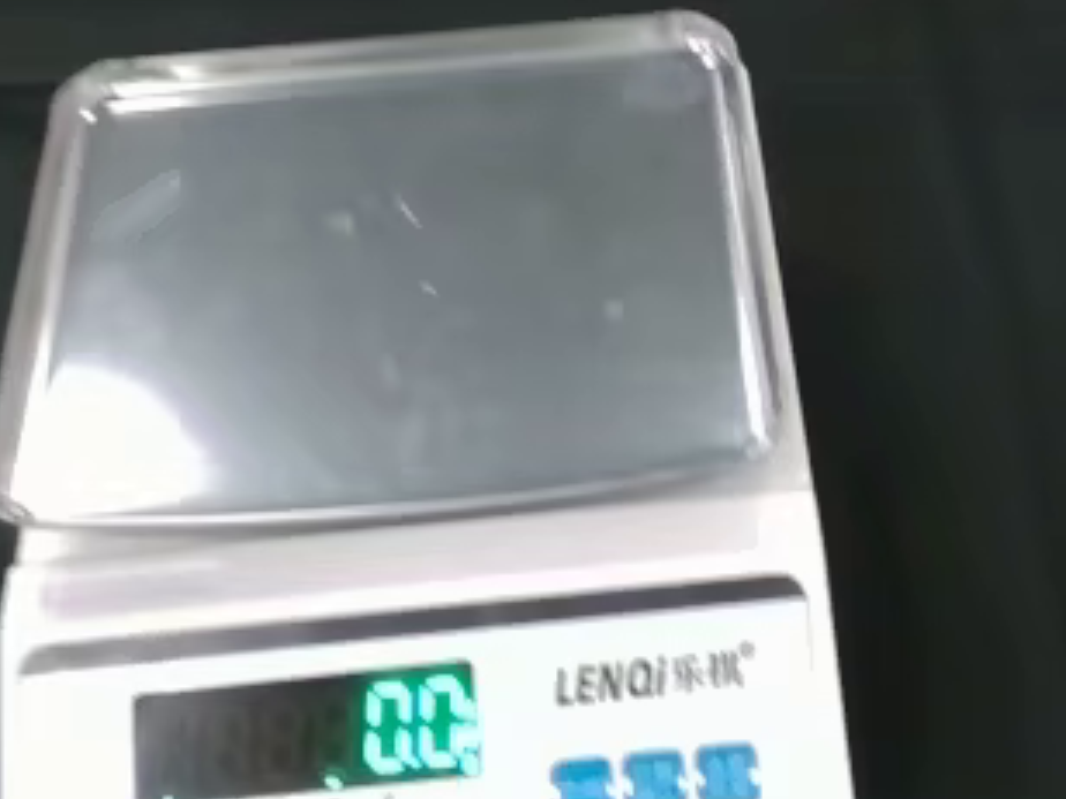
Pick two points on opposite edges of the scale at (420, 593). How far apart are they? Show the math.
Real size ≈ 18.0 cm
Edges: (23, 530), (805, 450)
Apparent size = √((805 − 23)² + (530 − 450)²) = 786 px
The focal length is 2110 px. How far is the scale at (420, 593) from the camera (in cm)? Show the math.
Distance = focal length × real size / apparent size = 2110 × 18.0 / 786 = 48.3 cm
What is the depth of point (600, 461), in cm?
48.1
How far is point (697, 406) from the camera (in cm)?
48.9
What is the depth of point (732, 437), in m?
0.48
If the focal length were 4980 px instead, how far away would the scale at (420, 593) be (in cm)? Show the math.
Distance = focal length × real size / apparent size = 4980 × 18.0 / 786 = 114.0 cm
